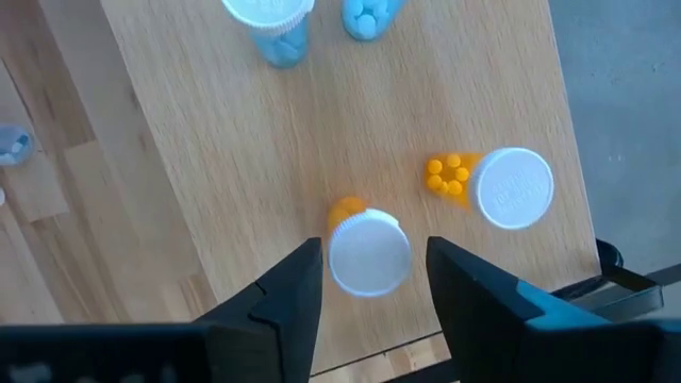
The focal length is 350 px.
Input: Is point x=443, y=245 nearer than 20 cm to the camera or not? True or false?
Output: true
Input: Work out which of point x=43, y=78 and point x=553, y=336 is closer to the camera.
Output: point x=553, y=336
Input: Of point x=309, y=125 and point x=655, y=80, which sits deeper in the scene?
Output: point x=655, y=80
